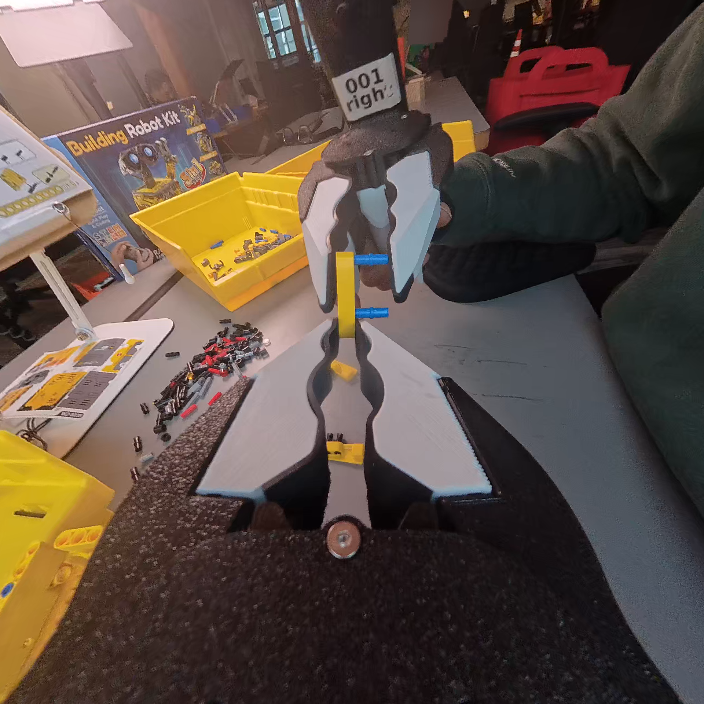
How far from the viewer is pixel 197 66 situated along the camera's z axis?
1042mm

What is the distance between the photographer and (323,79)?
306.5cm

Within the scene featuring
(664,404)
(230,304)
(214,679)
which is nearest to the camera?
(214,679)

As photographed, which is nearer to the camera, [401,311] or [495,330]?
[495,330]

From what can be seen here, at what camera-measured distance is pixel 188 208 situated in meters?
0.547

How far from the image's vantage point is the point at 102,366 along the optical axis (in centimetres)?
36.4

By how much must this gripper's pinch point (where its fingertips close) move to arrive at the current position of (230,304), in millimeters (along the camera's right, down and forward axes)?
(-163, -50, 245)

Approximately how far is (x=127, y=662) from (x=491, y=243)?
0.405 m

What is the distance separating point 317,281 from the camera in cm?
14.9

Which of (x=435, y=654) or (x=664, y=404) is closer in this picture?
(x=435, y=654)

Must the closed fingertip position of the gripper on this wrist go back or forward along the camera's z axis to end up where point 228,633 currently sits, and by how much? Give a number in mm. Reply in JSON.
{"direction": "back", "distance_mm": 111}

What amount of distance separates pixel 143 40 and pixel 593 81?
103.6cm

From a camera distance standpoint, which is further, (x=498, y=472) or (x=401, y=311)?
(x=401, y=311)

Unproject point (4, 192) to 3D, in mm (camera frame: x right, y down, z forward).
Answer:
(-333, -153, 283)

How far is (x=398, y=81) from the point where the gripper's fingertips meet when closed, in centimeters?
16.5

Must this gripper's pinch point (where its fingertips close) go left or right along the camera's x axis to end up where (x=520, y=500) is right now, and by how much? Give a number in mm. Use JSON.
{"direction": "right", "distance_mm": 36}

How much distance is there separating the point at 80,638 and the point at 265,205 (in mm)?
610

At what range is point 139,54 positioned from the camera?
21.59 inches

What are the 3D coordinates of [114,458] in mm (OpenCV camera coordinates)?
(-218, 98, 271)

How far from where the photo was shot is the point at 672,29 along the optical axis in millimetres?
672

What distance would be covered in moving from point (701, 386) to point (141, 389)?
1.514 ft

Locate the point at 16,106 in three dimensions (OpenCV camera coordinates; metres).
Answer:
(-0.564, -0.412, 0.496)

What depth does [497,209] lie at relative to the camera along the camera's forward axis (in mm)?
271

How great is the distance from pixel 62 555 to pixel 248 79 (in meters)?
3.116

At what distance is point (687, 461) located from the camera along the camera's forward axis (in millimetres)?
158

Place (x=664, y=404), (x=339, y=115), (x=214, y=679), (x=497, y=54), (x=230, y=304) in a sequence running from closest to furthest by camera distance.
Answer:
(x=214, y=679), (x=664, y=404), (x=230, y=304), (x=339, y=115), (x=497, y=54)

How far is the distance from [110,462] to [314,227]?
0.280m
